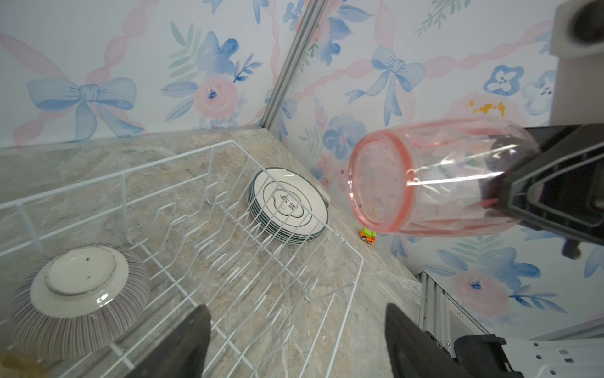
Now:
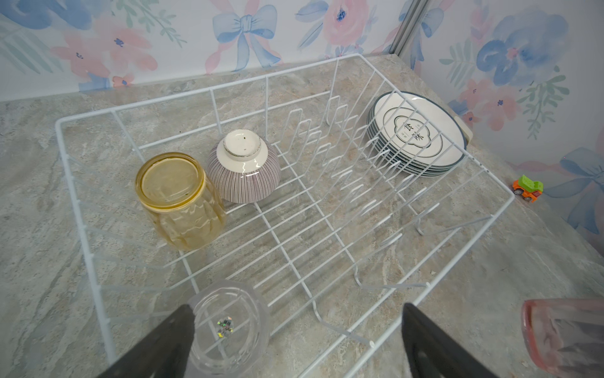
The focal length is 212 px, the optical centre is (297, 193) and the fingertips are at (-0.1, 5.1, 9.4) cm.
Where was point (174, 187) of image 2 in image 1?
out of view
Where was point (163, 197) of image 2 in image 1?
out of view
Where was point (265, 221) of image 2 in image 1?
[127, 364]
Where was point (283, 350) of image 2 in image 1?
out of view
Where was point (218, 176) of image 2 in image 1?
[33, 332]
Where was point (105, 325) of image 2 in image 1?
out of view
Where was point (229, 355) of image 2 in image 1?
out of view
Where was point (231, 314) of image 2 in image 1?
out of view
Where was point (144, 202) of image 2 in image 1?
out of view
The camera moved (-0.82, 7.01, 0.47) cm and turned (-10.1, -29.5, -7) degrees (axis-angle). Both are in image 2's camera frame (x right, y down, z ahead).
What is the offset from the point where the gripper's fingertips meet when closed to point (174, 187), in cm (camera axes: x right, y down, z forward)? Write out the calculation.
Same point in image 1: out of view, so can't triangulate
Depth: about 20.8 cm
Right of the camera = (x - centre x) * depth / focal length = (174 - 297) * 20.8 / 212 = -12.1 cm
Down from the camera = (y - centre y) * depth / focal length = (187 - 193) * 20.8 / 212 = -0.6 cm
Offset = (right, down, depth) - fingertips = (-12.1, -0.6, 20.8) - (-0.1, 5.1, 9.4) = (-12.0, -5.7, 11.4) cm
Between the fingers? no
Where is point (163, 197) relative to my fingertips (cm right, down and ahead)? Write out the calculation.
Same point in image 1: out of view, so can't triangulate
Depth: about 20.1 cm
Right of the camera = (x - centre x) * depth / focal length = (163 - 297) * 20.1 / 212 = -12.7 cm
Down from the camera = (y - centre y) * depth / focal length = (197 - 193) * 20.1 / 212 = 0.4 cm
Offset = (right, down, depth) - fingertips = (-12.7, 0.4, 20.1) - (-0.1, 5.1, 9.4) = (-12.6, -4.7, 10.7) cm
Between the fingers? no
